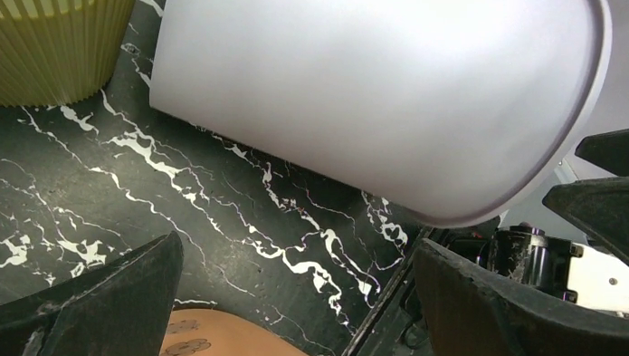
- distance from the spot at pixel <596, 211> to the spot at pixel <531, 84> (m): 0.092
- distance from the spot at pixel <33, 173> to the spot at pixel <366, 303> (m): 0.359
- distance from the spot at pixel <115, 291> to the spot at pixel <443, 307> (m): 0.092
- distance camera to the spot at pixel <145, 219> (m): 0.348
- the spot at pixel <115, 291> camera depth (m): 0.095
- lens-to-spot at pixel <531, 84> distance (m): 0.246
- nearest to cam (the spot at pixel <33, 173>|the spot at pixel <596, 211>): spot at pixel <596, 211>
